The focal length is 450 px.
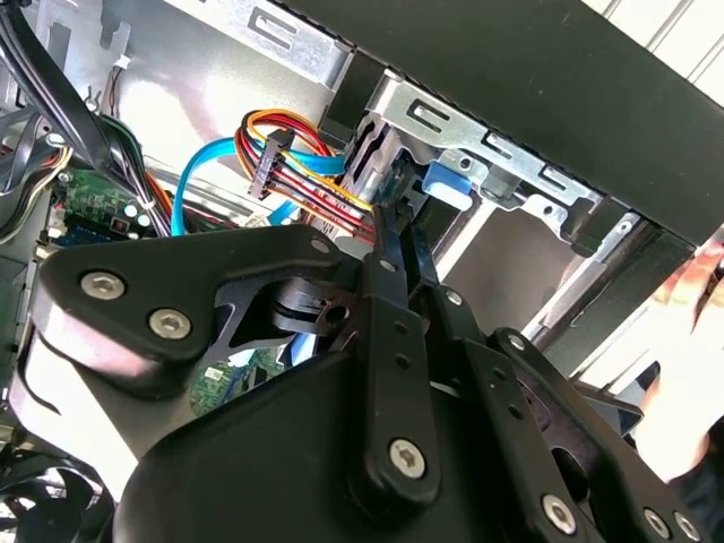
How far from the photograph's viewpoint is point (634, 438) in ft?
1.586

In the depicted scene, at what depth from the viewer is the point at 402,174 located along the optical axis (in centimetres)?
15.4

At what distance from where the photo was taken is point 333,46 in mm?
114

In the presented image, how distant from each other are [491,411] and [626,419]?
0.466 metres

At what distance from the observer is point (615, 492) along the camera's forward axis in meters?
0.083

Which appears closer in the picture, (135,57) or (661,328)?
(135,57)

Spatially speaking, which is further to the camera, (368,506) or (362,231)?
(362,231)

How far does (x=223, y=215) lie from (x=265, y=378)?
0.127 metres

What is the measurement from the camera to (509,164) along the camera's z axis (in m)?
0.135

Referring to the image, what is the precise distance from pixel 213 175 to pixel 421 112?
0.214 meters

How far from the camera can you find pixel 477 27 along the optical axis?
11.0 cm

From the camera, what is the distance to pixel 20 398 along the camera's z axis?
79mm

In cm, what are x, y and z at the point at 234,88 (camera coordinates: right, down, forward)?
(-7.7, -11.1, 27.4)

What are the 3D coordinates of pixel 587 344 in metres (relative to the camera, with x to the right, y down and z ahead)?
(0.085, 0.028, 0.167)

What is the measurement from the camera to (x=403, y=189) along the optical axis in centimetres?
15.3

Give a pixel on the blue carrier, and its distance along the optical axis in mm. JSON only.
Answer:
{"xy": [448, 182], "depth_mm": 142}

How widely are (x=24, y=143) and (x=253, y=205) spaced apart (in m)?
0.137

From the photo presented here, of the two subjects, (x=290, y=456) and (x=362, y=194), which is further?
(x=362, y=194)
